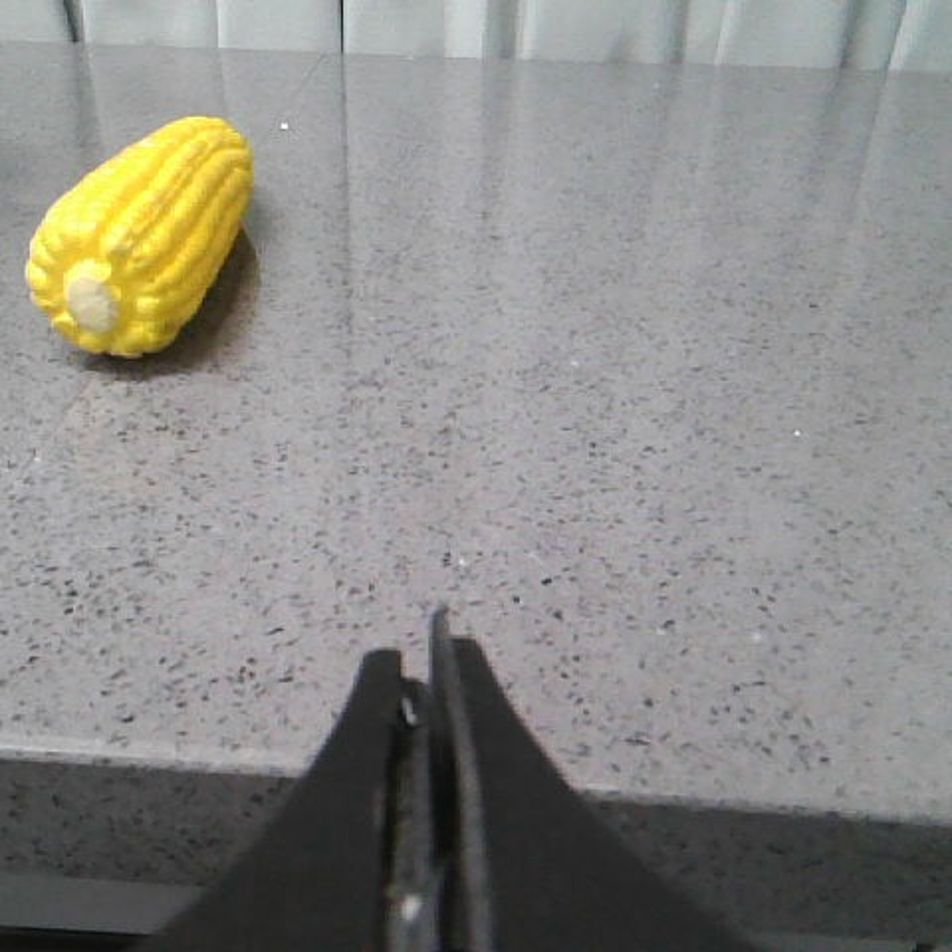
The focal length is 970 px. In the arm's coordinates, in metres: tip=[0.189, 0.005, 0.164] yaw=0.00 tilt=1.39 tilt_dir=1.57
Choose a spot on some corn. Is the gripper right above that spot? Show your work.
Corn: pixel (147, 235)
Where the gripper would land: below the image
Error right in the image ~ -0.078 m
Error up in the image ~ 0.194 m
Image right, in the arm's axes = (cos(yaw), sin(yaw)) = (cos(0.00), sin(0.00)) = (1.000, 0.000)
Image up, in the arm's axes = (-sin(yaw), cos(yaw)) = (0.000, 1.000)
Move = error right * image right + error up * image up = -0.078 * (1.000, 0.000) + 0.194 * (0.000, 1.000) = (-0.078, 0.194) m
New position = tip + move = (0.189, 0.005) + (-0.078, 0.194) = (0.111, 0.199) m
Distance to move = sqrt((-0.078)**2 + 0.194**2) = 0.209 m
Lined up (within 0.02 m)? 0.209 >= 0.02, so no
